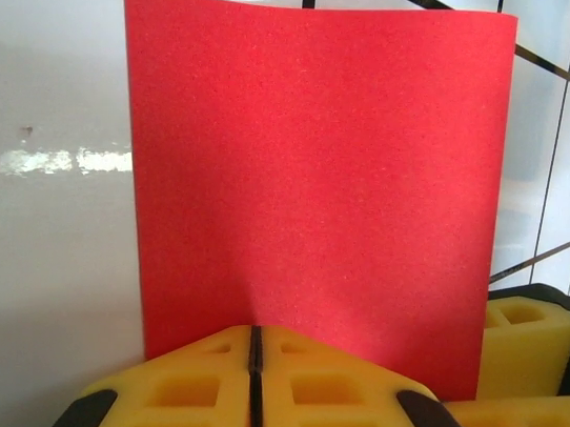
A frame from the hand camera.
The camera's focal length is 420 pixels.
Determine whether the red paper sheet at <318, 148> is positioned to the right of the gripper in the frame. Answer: yes
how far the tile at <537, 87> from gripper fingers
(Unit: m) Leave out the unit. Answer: 0.182
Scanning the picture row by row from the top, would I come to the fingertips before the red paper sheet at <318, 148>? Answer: no
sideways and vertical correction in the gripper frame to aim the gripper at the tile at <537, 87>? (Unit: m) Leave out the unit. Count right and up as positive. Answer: (0.130, 0.031)
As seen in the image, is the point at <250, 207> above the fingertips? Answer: yes
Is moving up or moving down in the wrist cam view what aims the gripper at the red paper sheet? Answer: up
